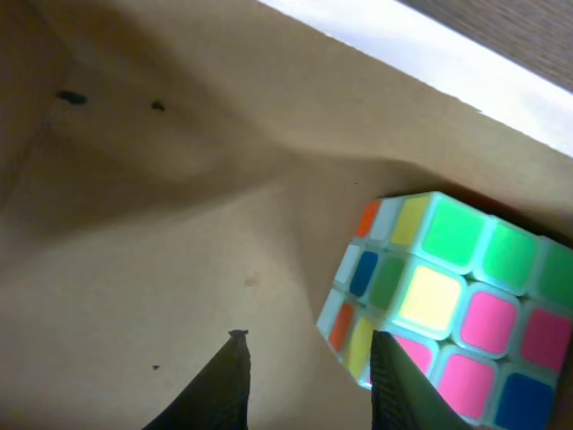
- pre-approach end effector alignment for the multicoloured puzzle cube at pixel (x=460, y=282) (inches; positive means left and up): [-2, 0]
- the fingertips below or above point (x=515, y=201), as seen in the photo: below
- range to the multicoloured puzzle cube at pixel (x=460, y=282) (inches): 4
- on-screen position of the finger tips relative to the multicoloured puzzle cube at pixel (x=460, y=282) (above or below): below
